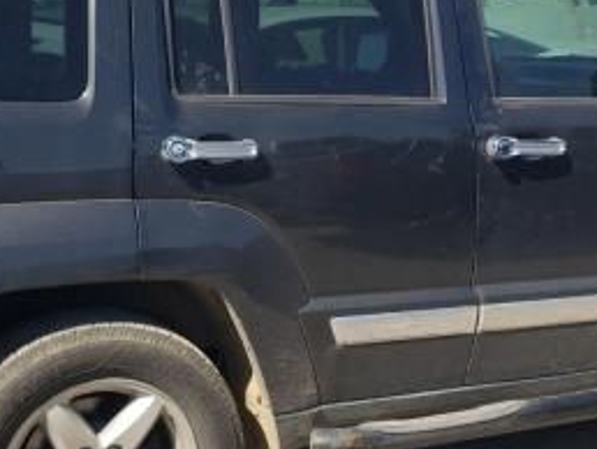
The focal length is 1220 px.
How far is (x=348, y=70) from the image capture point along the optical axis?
139 inches

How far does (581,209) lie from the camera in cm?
377

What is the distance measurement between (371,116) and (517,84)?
0.55 meters

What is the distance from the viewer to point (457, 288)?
11.9 ft

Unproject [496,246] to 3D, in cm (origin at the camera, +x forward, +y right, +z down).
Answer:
(366, 59, 7)

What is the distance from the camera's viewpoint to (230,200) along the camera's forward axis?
3.26m

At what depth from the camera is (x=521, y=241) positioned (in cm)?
369

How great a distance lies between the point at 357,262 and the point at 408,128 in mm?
414

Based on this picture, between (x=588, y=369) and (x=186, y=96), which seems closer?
(x=186, y=96)

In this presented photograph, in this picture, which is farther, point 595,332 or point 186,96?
point 595,332

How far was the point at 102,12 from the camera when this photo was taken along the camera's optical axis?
318 centimetres

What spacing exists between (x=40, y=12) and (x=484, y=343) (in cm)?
163

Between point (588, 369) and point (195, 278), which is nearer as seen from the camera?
point (195, 278)

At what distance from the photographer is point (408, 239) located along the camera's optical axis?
352cm

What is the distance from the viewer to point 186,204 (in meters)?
3.20

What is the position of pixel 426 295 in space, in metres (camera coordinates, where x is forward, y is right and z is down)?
(3.59, 0.38, 0.21)

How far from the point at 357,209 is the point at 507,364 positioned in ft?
2.55

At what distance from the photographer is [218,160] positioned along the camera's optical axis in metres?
3.23

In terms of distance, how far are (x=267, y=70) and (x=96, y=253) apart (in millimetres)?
725

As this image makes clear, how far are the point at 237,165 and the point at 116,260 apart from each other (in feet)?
1.37

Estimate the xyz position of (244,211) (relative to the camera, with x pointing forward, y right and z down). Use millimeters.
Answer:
(3279, -146, -34)
